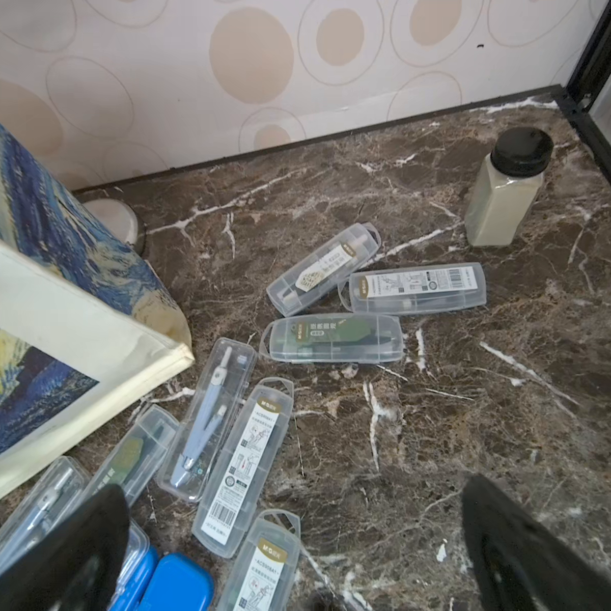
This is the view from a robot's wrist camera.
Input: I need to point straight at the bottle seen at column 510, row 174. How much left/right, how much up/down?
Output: Adjust 176 mm to the right and 51 mm up.
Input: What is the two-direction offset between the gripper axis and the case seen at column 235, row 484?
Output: The sideways and vertical offset from the gripper's axis to the case seen at column 235, row 484 is 50 mm to the left and 168 mm down.
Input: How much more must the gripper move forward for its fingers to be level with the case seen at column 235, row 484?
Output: Estimated 131 mm.
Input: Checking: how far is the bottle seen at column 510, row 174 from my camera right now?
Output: The bottle seen at column 510, row 174 sits about 281 mm away.
